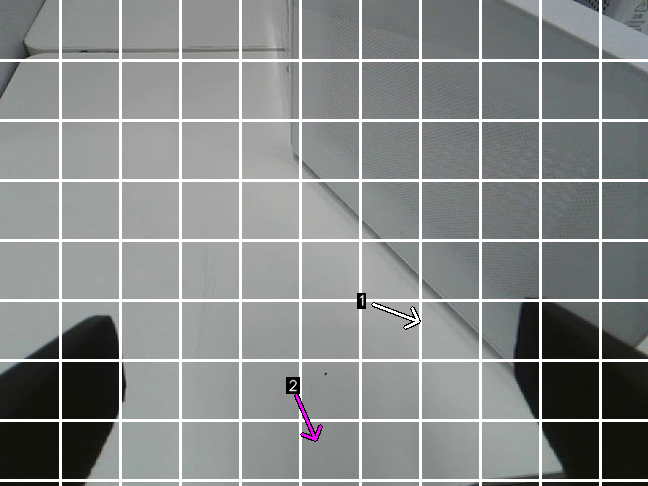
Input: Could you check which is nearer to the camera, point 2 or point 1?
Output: point 2
